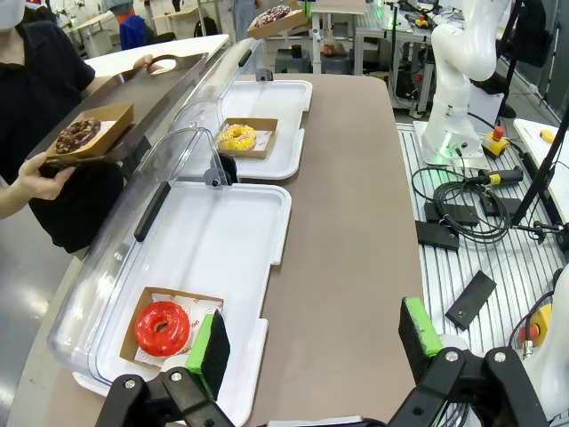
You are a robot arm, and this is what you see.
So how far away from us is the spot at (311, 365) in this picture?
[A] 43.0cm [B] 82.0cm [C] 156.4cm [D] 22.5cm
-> A
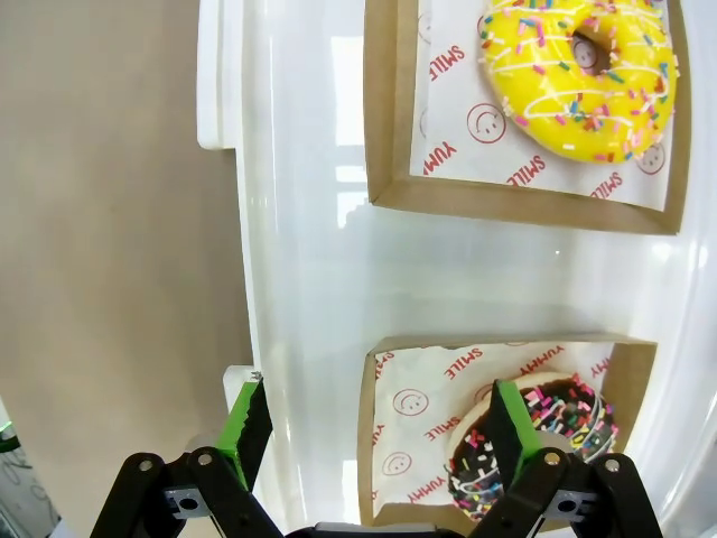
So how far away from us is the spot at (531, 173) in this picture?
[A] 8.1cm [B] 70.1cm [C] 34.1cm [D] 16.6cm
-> D
